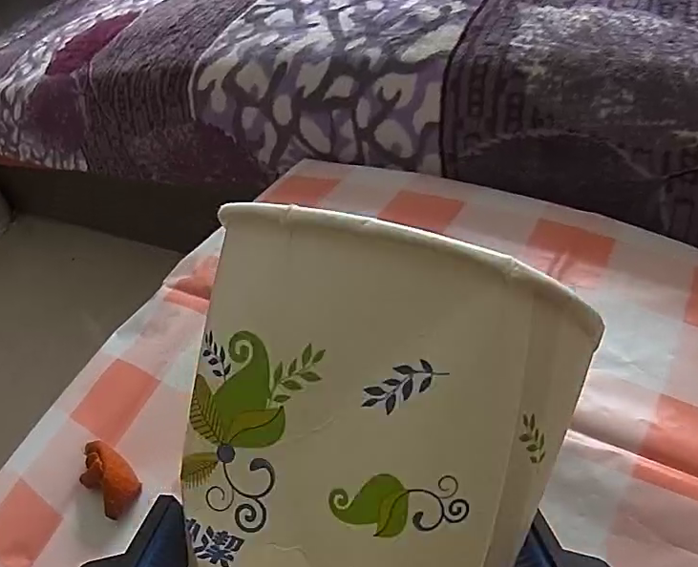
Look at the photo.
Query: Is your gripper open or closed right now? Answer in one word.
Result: Open
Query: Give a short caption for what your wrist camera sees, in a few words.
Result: Leaf-patterned paper cup above a checked tablecloth
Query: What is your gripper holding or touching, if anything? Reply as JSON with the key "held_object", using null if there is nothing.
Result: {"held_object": "paper cup"}
Query: Give me the direct distance from pixel [436, 502] to the crumpled paper cup at [367, 444].
Result: approx. 0.6 in
